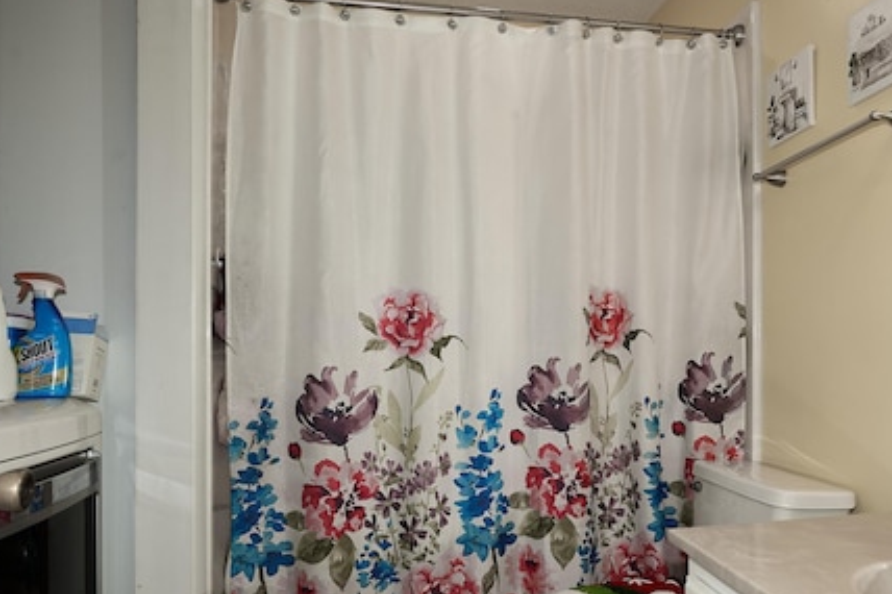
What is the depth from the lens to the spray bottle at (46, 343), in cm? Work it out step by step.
Edge pixels: (43, 272), (42, 398)
True size parallel to the image plane ≈ 28.6 cm
Apparent size = √((43 - 42)² + (398 - 272)²) = 126 px
Focal length ≈ 630 px
Distance from the camera = focal length × true size / apparent size = 630 × 28.6 / 126 = 143.0 cm
